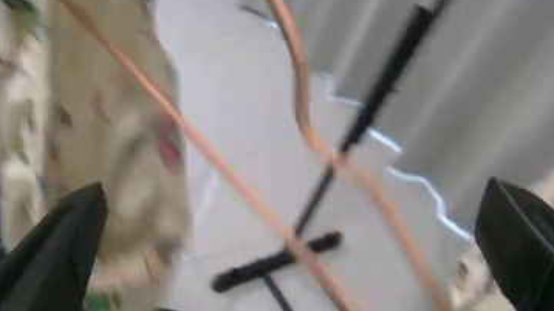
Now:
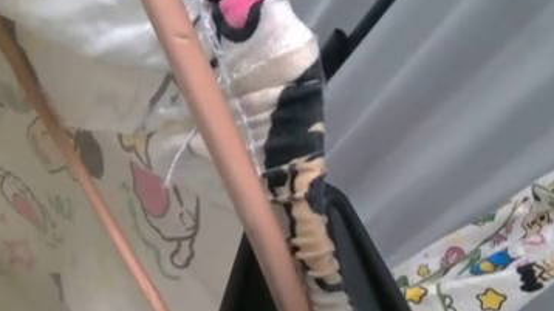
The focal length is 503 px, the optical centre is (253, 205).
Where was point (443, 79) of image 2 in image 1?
[514, 40]
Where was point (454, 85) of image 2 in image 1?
[527, 44]
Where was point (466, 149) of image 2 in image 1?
[551, 106]
